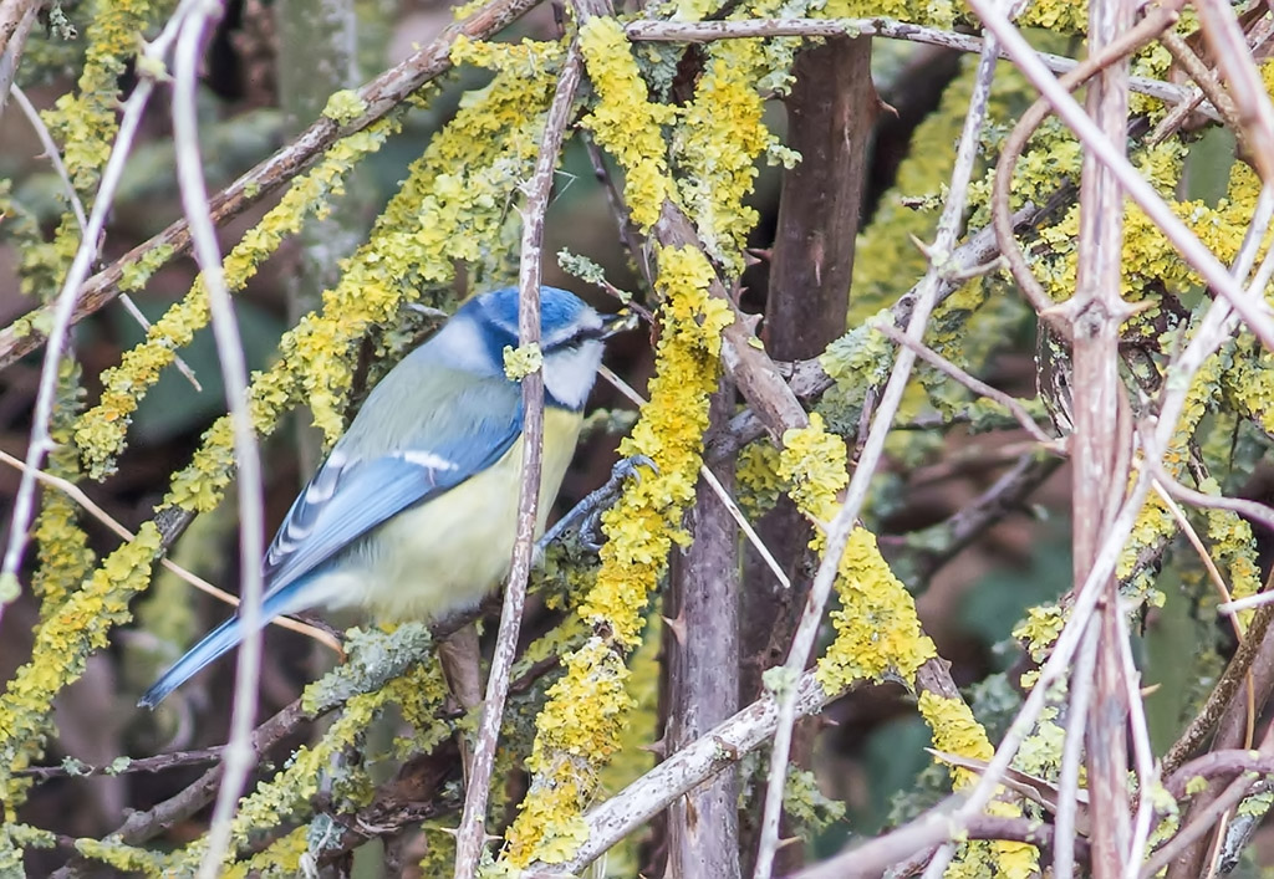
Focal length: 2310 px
How much distance separates the camera from the blue tit bird @ (426, 478)? [inches]
Approximately 17.0 inches.

Going by depth from the camera, is point (661, 495) the nearer one relative to point (469, 562)?
Yes.

Depth of point (385, 286) from the viewer? [inches]
Approximately 14.7 inches.

